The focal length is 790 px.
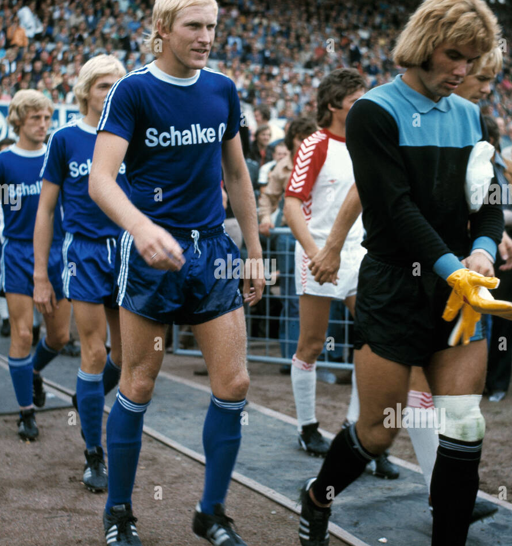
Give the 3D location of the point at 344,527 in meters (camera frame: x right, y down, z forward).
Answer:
(0.41, 1.16, 3.56)

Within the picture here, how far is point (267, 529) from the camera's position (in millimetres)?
3561

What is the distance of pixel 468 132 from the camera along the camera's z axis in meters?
2.91

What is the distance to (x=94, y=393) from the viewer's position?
4.27m

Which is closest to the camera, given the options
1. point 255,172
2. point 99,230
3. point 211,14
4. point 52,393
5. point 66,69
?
point 211,14

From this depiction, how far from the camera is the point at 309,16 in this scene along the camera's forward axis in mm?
26879

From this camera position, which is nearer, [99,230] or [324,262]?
[324,262]

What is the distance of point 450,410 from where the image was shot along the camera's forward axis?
272 centimetres

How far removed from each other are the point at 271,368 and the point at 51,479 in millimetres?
3786

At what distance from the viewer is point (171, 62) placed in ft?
10.3

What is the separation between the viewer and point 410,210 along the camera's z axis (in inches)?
106

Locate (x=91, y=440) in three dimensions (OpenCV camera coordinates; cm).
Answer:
(-91, 92, 429)

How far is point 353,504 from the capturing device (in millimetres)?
3840

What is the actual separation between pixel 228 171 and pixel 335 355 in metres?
3.99

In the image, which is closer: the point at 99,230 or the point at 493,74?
the point at 493,74

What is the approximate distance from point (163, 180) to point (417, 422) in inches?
59.5

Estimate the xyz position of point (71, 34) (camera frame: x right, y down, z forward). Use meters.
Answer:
(-4.56, -5.89, 19.53)

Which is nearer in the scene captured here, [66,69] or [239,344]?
[239,344]

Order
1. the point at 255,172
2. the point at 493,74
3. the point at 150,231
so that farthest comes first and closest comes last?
the point at 255,172
the point at 493,74
the point at 150,231

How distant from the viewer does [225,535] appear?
10.5ft

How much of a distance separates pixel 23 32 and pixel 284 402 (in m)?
14.5

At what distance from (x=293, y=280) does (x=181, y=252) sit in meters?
4.98

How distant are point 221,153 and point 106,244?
1204mm
